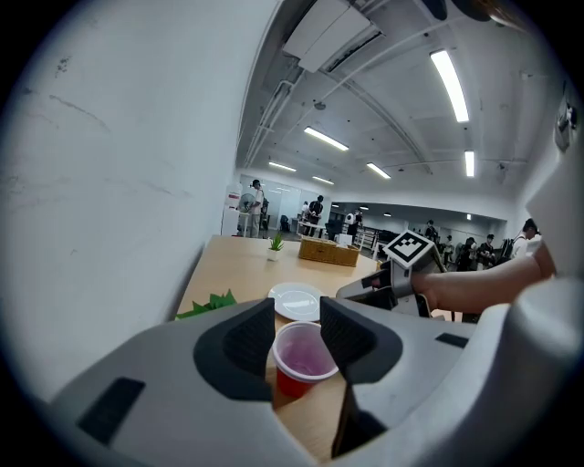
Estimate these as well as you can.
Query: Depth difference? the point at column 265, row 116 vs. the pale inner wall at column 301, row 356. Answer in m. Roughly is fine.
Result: Around 2.1m.
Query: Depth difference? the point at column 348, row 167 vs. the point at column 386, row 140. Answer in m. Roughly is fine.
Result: Around 2.1m.
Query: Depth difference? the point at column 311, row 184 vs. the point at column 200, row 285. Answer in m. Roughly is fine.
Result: Around 5.0m.
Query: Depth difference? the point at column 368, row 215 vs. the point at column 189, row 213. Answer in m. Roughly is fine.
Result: Around 4.5m.
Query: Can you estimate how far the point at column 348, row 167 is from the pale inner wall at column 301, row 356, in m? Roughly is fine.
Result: Around 6.0m.
